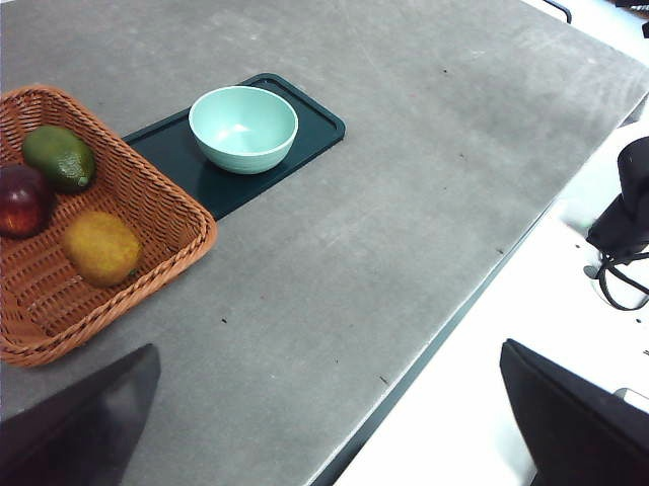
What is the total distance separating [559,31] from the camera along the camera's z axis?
2.896 ft

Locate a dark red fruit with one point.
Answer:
(22,198)

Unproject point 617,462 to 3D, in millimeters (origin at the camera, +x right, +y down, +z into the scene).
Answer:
(49, 37, 79)

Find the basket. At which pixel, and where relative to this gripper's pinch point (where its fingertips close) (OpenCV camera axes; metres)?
(193, 224), offset (-0.130, -0.047, 0.303)

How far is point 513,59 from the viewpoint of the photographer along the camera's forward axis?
79.8 centimetres

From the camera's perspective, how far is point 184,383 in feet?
1.292

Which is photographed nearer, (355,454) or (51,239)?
(355,454)

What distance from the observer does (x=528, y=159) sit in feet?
2.106

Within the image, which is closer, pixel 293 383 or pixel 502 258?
pixel 293 383

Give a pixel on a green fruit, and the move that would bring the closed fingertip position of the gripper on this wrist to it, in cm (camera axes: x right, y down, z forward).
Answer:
(59, 155), offset (-26.4, -11.5, 32.4)

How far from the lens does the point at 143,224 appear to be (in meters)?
0.472

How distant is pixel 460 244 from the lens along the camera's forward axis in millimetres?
531

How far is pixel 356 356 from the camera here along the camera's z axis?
0.430 meters

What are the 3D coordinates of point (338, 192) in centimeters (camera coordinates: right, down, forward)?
(0.7, -6.1, 55.3)

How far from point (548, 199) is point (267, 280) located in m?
0.381

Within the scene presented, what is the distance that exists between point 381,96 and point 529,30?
396mm

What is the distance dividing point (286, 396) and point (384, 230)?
0.721 ft

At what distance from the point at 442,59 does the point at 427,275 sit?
441mm

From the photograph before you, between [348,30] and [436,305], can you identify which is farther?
[348,30]

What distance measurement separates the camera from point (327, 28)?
0.772 m
